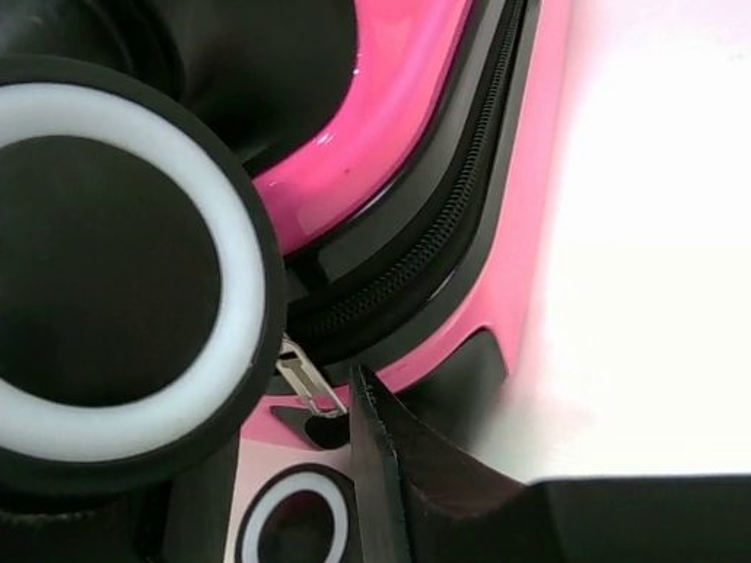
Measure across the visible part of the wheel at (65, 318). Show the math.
Actual span ≈ 5.3 cm
Edges: (65, 60), (65, 498)
Span in the image = 498 - 60 = 438 px
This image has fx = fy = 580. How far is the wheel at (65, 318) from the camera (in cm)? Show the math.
Depth = focal length × actual span / span in the image = 580 × 5.3 / 438 = 7.0 cm
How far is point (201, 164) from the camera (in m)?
0.077
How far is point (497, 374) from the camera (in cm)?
21.1
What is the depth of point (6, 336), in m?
0.065
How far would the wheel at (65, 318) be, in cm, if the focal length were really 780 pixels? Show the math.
Depth = focal length × actual span / span in the image = 780 × 5.3 / 438 = 9.4 cm
